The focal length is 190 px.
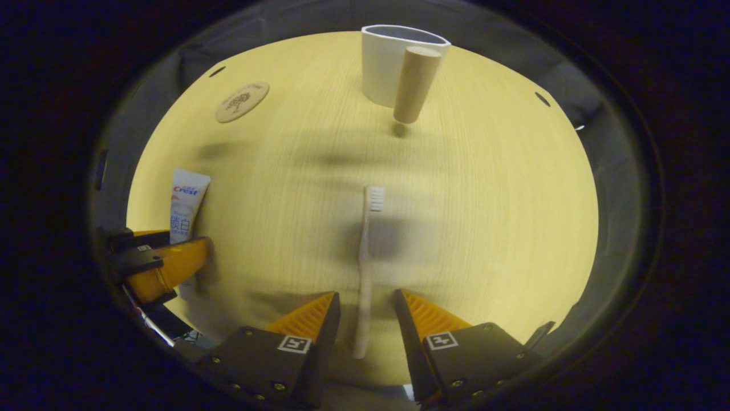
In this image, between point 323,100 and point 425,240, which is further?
point 323,100

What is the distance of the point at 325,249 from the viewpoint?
5.72 inches

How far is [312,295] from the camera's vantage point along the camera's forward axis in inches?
5.45

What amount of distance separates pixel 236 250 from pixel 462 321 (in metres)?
0.198

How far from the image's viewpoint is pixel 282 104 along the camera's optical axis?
0.556ft

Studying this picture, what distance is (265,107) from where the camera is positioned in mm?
169

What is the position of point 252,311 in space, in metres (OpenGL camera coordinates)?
(-0.116, -0.117, -0.132)

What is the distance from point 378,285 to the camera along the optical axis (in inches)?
5.55

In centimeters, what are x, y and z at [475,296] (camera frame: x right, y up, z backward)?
(10.8, -9.7, -14.0)

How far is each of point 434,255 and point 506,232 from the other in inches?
3.52

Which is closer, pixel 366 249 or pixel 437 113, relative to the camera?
pixel 366 249

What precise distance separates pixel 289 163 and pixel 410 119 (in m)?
0.119

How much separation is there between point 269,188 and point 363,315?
15.3cm

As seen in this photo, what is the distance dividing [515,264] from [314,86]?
1.111ft

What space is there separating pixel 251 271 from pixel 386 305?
0.422 feet

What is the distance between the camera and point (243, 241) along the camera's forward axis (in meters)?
0.144

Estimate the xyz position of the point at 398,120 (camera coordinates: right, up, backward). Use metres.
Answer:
(0.028, 0.089, -0.141)

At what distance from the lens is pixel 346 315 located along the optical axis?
0.136m

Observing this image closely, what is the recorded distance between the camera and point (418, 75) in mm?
85

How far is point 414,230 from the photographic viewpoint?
0.149 m

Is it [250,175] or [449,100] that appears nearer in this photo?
[250,175]
